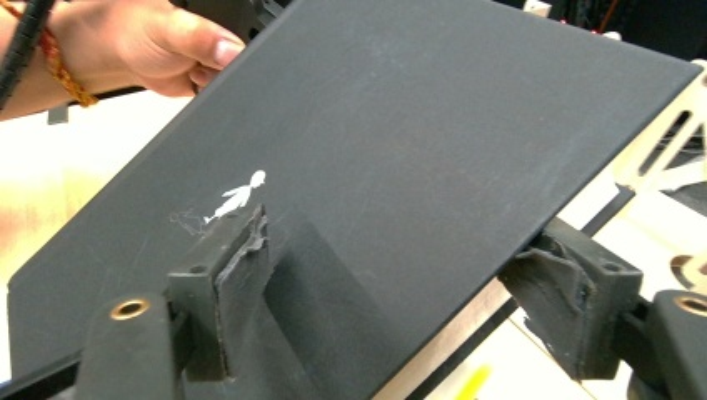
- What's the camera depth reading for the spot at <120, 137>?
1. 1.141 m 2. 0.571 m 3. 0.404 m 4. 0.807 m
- 3
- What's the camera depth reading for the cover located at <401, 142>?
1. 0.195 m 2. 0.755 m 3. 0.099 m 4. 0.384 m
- 3
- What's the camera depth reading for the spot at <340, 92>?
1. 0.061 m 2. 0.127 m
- 2
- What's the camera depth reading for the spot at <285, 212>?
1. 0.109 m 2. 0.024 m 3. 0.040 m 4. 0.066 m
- 1
